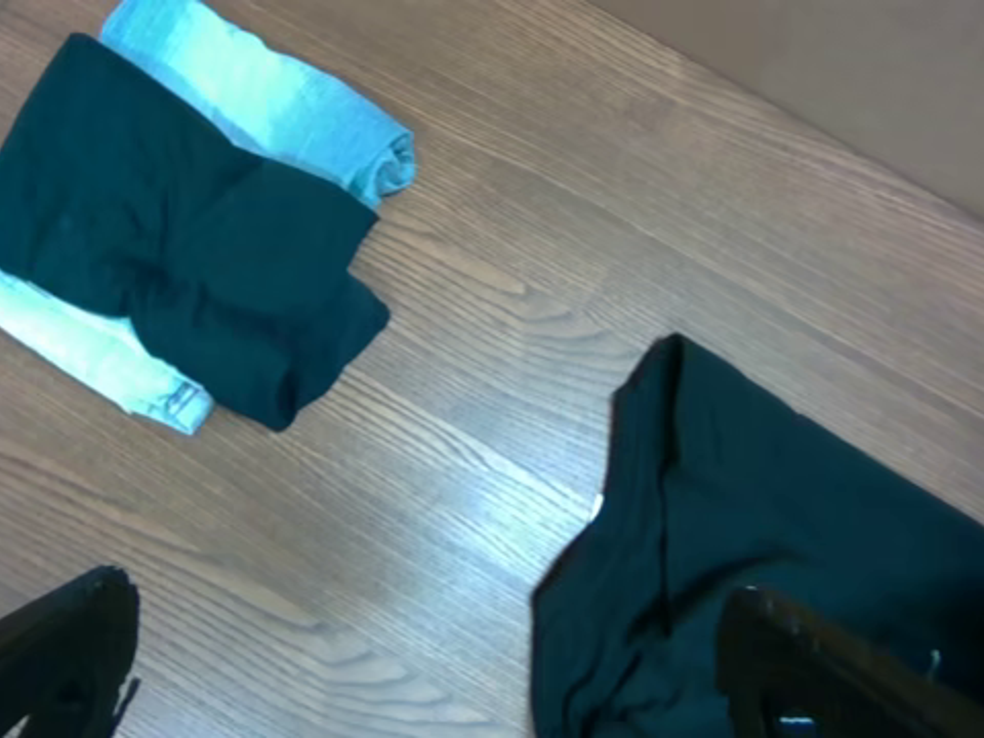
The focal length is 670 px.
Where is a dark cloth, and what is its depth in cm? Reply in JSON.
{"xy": [169, 228], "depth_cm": 44.3}
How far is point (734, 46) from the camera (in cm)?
53.7
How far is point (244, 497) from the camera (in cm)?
46.5
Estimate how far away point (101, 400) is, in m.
0.47
